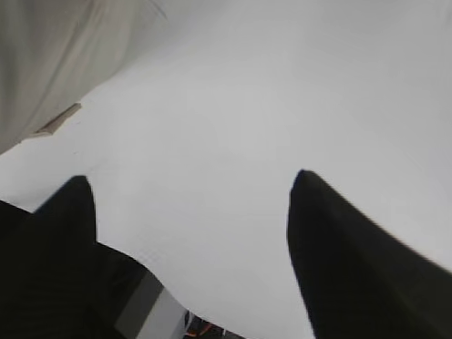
left/right + up/down from the gripper axis to the bag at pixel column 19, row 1
A) left: 5.0 centimeters / up: 4.9 centimeters
B) right: 5.0 centimeters / up: 4.9 centimeters
C) left: 5.0 centimeters / down: 4.9 centimeters
D) right: 5.0 centimeters / down: 4.9 centimeters
Answer:
A)
How far from the camera would you say the bag is?
A) 6.7 centimeters
B) 13.3 centimeters
Answer:
B)
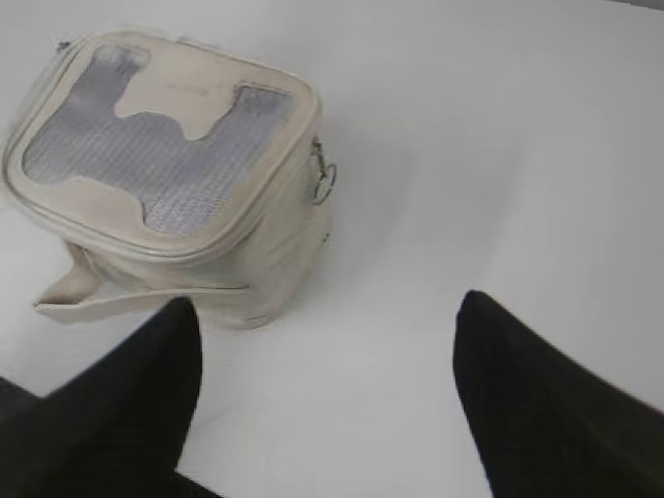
How far from the camera would you say the bag at pixel column 167, row 155 is?
A) 6.4 centimeters
B) 28.2 centimeters
C) 13.5 centimeters
Answer:
B)
